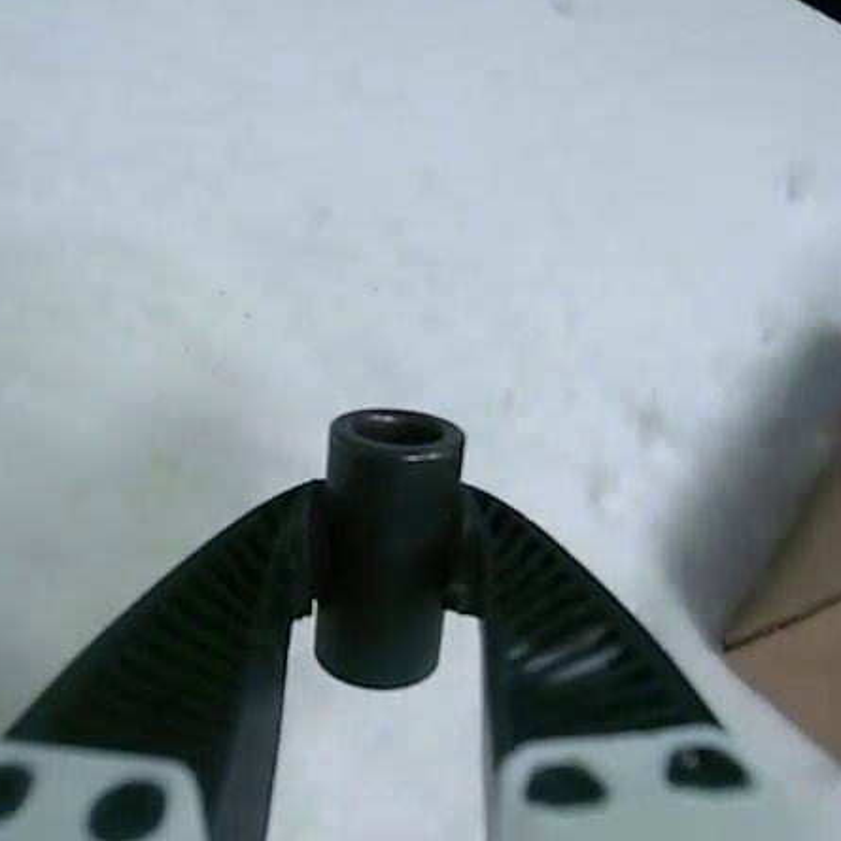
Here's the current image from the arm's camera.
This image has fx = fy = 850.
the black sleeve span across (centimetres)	2.0
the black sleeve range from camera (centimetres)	12.0
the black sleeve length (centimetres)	4.1
